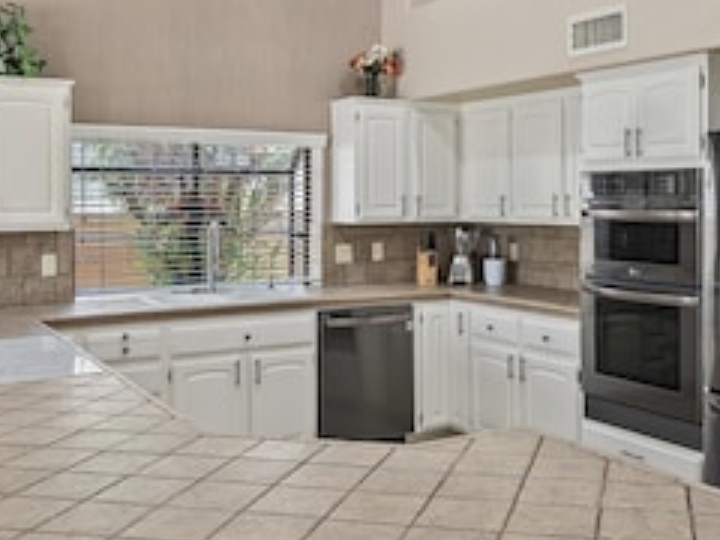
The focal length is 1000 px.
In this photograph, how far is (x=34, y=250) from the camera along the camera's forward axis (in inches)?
210

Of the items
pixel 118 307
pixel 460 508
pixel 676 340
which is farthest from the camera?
pixel 118 307

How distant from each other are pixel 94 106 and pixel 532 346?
265 cm

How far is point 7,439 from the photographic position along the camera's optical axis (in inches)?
85.9

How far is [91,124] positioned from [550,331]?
266 cm

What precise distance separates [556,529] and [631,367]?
2.96 metres

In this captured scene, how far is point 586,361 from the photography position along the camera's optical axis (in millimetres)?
4580

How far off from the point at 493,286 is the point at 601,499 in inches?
167

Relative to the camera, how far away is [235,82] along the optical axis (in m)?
5.76

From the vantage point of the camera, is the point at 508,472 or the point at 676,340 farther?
the point at 676,340

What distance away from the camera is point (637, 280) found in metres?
4.20

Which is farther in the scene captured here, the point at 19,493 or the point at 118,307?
the point at 118,307

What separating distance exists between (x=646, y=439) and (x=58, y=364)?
7.92ft

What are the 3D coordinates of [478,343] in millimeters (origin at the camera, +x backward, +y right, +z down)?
(-5418, 658, 394)

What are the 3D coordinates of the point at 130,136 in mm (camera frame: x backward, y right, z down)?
(-5508, -1222, -732)

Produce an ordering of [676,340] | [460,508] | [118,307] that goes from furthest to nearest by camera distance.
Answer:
[118,307] → [676,340] → [460,508]

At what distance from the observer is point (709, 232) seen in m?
3.76

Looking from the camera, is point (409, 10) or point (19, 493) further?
point (409, 10)

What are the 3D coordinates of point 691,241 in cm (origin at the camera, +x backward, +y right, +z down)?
(-388, 133, -12)

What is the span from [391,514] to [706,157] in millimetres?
2710

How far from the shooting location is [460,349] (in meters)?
5.54

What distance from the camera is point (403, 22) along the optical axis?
5794 mm

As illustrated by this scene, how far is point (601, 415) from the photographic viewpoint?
452 cm
